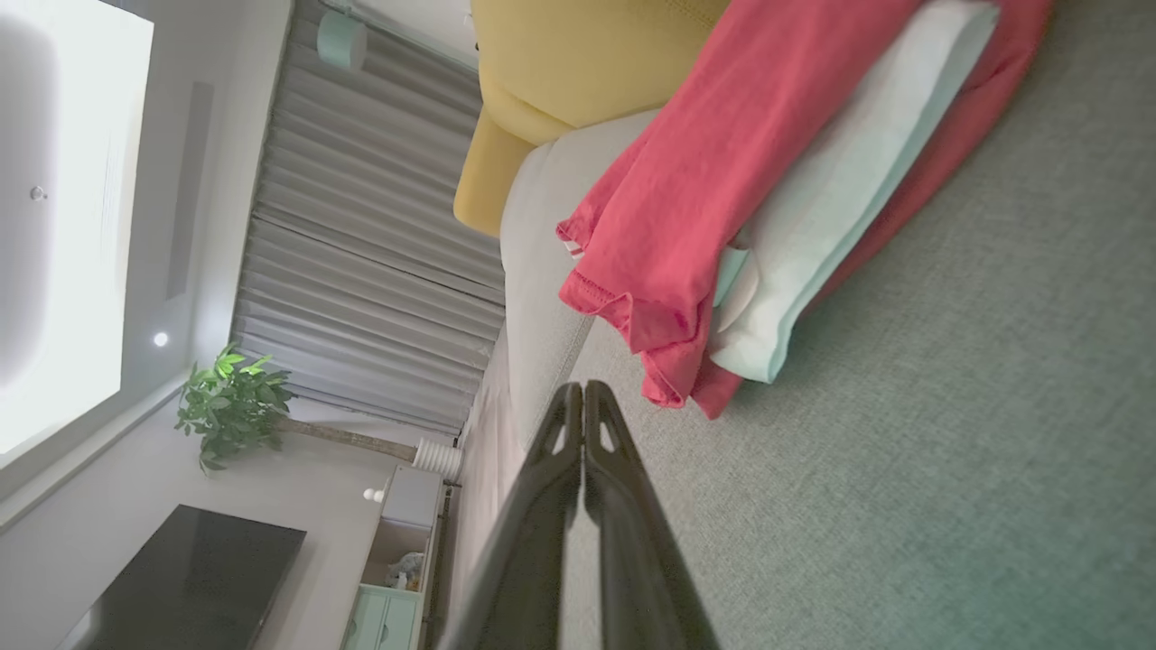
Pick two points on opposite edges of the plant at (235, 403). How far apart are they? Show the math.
Physical span ≈ 71.5 cm
Opposite edges: (177, 424), (283, 386)
Apparent span = √((283 − 177)² + (424 − 386)²) = 113 px
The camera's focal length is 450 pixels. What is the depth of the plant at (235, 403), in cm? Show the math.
Distance = focal length × physical span ÷ apparent span = 450 × 71.5 ÷ 113 = 284.7 cm
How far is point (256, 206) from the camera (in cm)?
321.9
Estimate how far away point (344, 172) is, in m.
3.22
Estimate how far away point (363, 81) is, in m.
3.02
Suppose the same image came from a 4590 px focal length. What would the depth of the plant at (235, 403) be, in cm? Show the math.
Distance = focal length × physical span ÷ apparent span = 4590 × 71.5 ÷ 113 = 2904.3 cm
